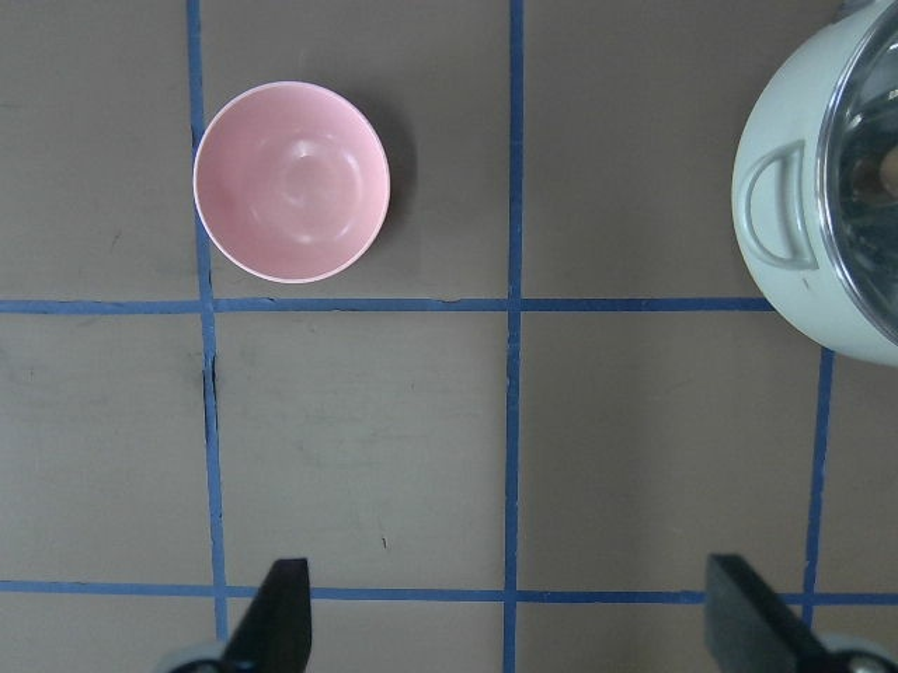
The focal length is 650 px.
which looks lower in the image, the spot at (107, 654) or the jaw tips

the spot at (107, 654)

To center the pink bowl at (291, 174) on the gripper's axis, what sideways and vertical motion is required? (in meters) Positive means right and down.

[-0.133, -0.145]

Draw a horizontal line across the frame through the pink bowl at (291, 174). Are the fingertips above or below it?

below

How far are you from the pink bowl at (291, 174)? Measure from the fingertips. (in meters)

0.393

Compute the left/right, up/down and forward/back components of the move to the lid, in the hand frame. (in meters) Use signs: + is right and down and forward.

[+0.256, -0.162, +0.283]

